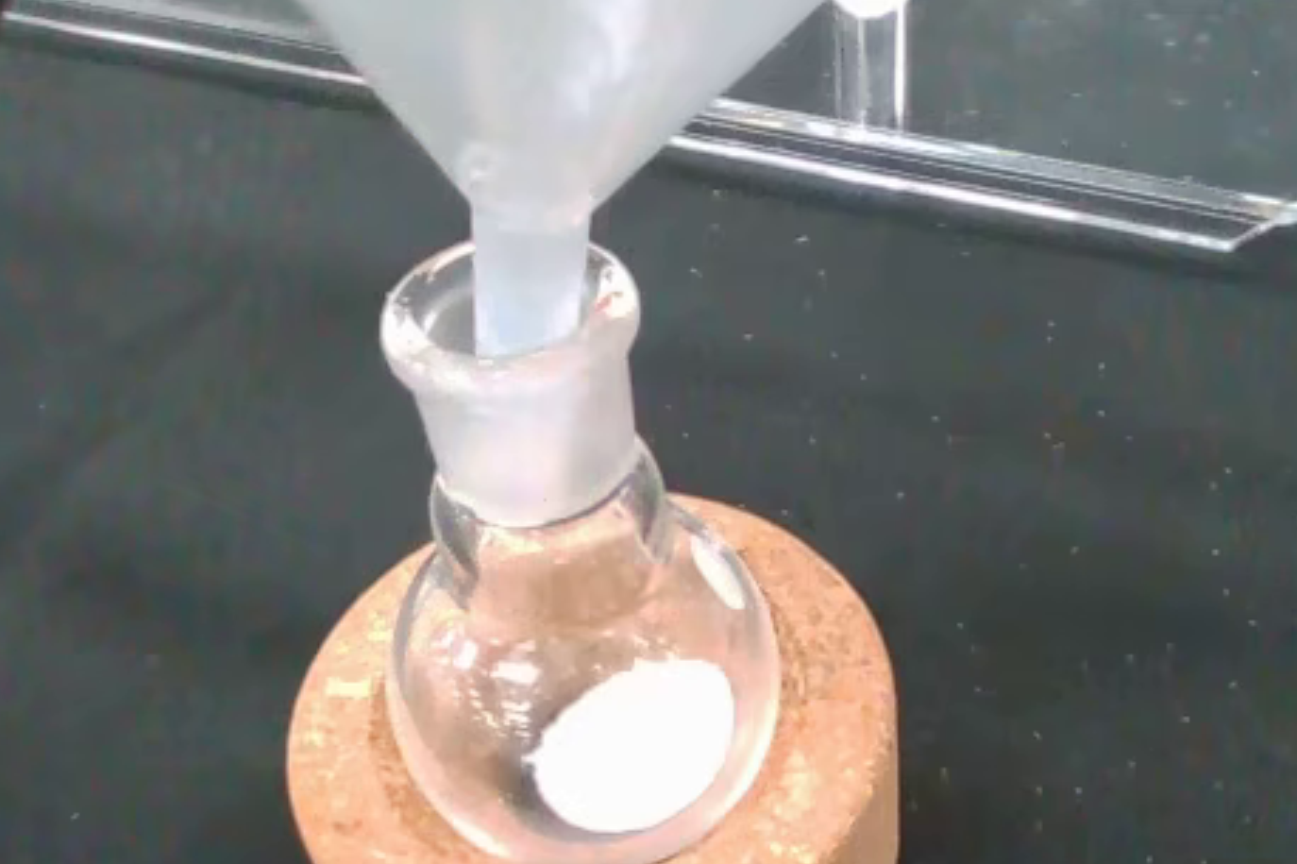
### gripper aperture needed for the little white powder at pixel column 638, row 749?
Somewhere near 1.0 in.

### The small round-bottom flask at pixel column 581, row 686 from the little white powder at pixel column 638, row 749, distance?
I'd say 0.4 in.

